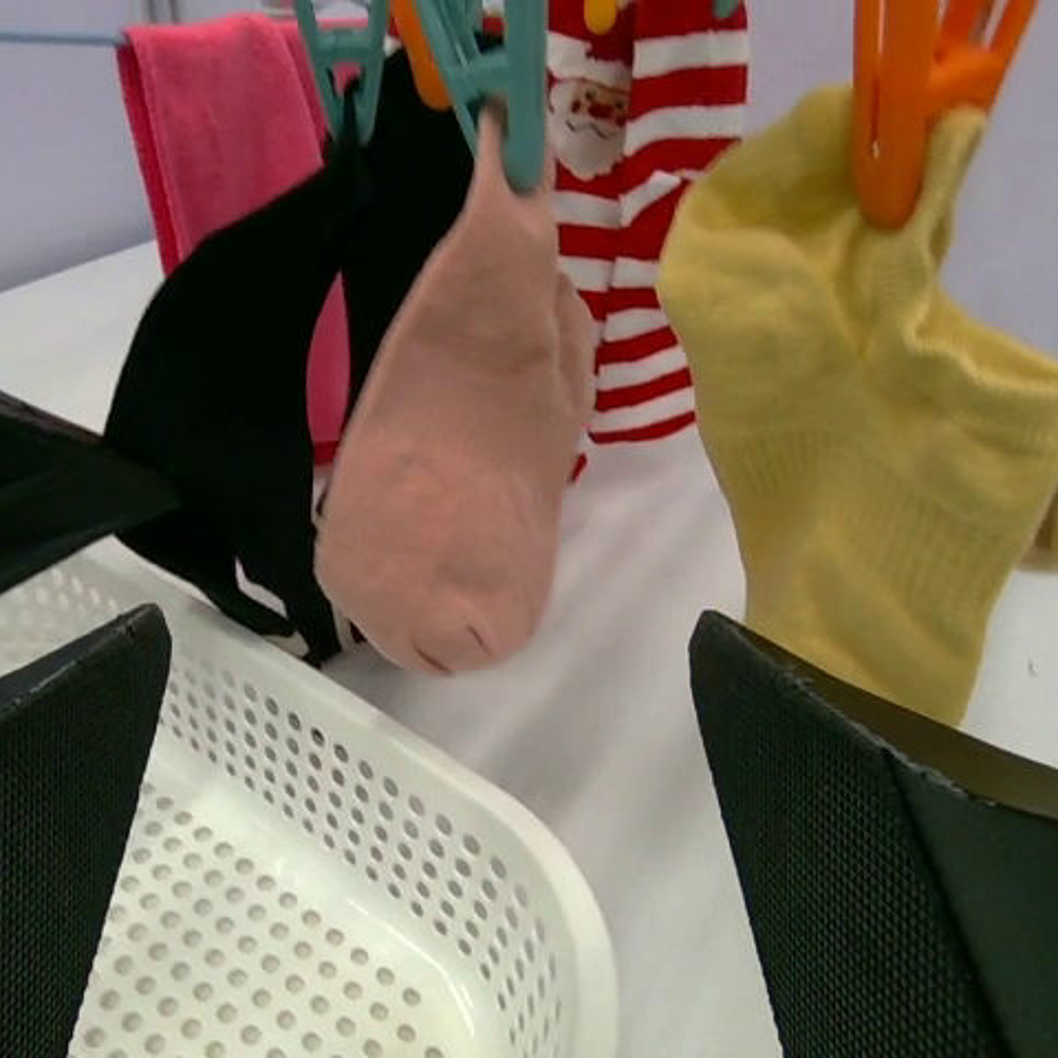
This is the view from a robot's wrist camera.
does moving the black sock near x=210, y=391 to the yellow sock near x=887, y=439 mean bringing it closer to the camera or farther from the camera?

closer

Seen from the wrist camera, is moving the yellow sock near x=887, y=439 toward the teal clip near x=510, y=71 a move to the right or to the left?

left

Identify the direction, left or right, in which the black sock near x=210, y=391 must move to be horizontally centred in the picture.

right

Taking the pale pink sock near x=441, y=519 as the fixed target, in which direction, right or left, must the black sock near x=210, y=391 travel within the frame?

right

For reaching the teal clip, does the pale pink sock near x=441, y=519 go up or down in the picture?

up

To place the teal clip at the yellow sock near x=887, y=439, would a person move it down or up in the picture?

down

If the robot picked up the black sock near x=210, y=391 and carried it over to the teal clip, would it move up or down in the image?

up

